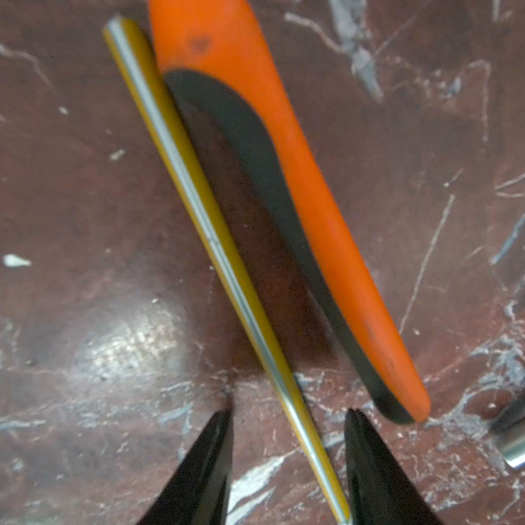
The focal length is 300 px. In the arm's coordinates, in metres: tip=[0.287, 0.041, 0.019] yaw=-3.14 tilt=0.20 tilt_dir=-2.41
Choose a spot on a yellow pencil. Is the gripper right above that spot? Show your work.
Yellow pencil: at (121, 31)
Spot straight below the gripper: (286, 407)
Gap right in the picture ≈ -0.035 m
Gap up in the picture ≈ 0.099 m
Picture right, in the arm's axes = (cos(yaw), sin(yaw)) = (cos(-3.14), sin(-3.14)) = (-1.000, -0.002)
Picture up, in the arm's axes = (-sin(yaw), cos(yaw)) = (0.002, -1.000)
Move = gap right × picture right + gap up × picture up = -0.035 × (-1.000, -0.002) + 0.099 × (0.002, -1.000) = (0.035, -0.099) m
Goal = tip + move = (0.287, 0.041) + (0.035, -0.099) = (0.322, -0.058) m
Length of the move = √(0.035² + (-0.099)²) = 0.105 m
Lined up (within 0.02 m)? 0.105 ≥ 0.02, so no
